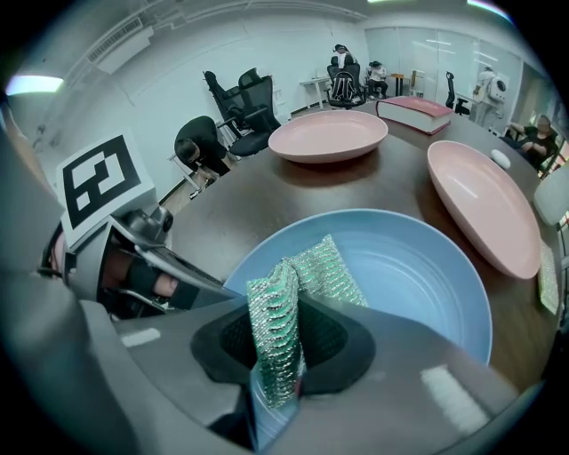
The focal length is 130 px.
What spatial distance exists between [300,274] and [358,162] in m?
0.210

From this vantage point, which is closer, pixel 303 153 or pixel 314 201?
pixel 314 201

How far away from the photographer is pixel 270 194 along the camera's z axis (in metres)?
0.220

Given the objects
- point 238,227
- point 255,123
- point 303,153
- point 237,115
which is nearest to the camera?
point 238,227

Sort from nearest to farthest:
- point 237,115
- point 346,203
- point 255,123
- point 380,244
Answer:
point 380,244 < point 346,203 < point 255,123 < point 237,115

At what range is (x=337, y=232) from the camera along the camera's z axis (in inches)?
5.11

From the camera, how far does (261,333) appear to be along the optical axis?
7.6cm

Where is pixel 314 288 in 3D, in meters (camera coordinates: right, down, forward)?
(0.024, 0.049, 0.105)

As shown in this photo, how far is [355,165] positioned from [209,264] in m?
0.279

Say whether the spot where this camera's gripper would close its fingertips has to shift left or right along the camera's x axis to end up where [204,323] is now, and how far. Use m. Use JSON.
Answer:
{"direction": "left", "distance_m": 0.035}

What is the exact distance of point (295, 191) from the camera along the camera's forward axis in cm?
20.5

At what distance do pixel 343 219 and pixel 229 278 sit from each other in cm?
12.3

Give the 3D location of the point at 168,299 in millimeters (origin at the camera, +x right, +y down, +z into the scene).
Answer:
(-81, 49, 70)

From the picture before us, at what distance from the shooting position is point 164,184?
220.9 cm

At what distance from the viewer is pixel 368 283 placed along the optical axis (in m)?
0.106

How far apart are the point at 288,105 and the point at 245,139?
222.7cm

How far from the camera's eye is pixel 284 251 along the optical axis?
0.129 m

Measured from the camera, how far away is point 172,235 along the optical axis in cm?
26.2

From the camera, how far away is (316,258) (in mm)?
118

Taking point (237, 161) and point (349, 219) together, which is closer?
point (349, 219)

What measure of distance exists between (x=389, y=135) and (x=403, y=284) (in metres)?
0.316

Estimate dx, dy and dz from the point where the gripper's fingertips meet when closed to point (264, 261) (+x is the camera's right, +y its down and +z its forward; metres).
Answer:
(-0.012, -0.022, 0.020)

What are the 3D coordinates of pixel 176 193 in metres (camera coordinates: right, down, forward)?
(-2.358, -0.798, 2.418)

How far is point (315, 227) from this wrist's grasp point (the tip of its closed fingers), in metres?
0.070

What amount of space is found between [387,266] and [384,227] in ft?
0.121

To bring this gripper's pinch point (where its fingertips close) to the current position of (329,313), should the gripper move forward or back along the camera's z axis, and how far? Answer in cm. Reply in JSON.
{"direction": "back", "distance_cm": 3.7}

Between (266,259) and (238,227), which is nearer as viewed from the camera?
(266,259)
